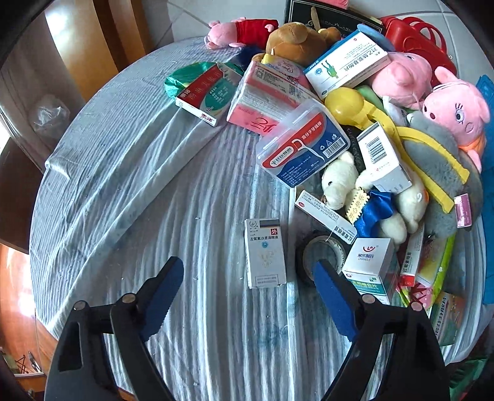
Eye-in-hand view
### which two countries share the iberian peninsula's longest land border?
spain and portugal share it.

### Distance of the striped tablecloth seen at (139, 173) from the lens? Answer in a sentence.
It's roughly 8.7 inches from the lens.

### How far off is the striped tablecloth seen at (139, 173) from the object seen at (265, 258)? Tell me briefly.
~7.6 inches

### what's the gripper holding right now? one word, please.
nothing

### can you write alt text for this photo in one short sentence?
a round table seen from above, with small boxes and stuffed toys crowded along one side and a dark gripper at the bottom.

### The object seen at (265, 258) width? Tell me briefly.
Looks like 1.3 inches.

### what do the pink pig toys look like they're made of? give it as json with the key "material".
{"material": "plush fabric"}

